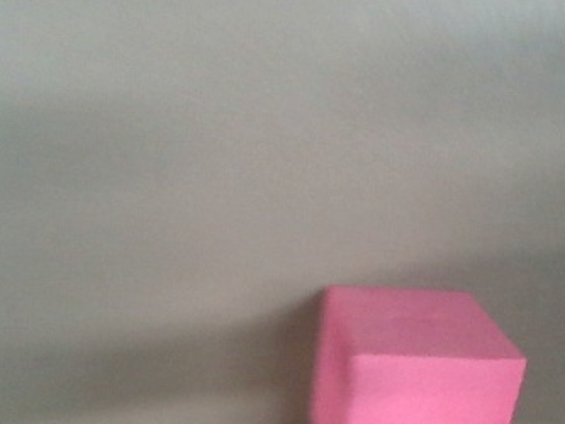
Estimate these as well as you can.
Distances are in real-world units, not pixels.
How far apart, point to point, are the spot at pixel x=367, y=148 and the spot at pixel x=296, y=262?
5.3 centimeters.

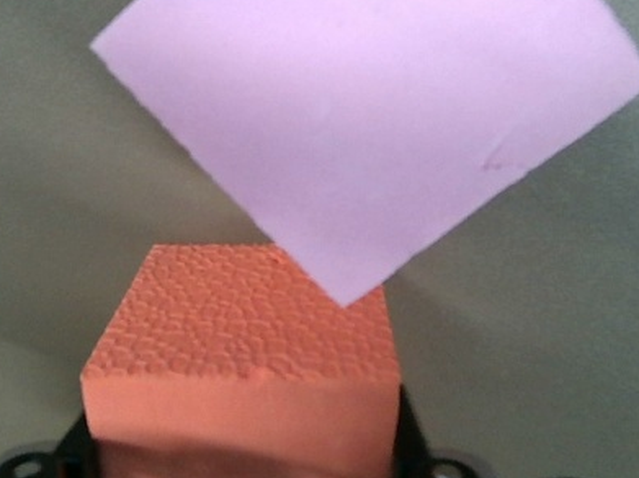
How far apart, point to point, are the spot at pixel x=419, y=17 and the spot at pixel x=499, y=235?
9.3 centimeters.

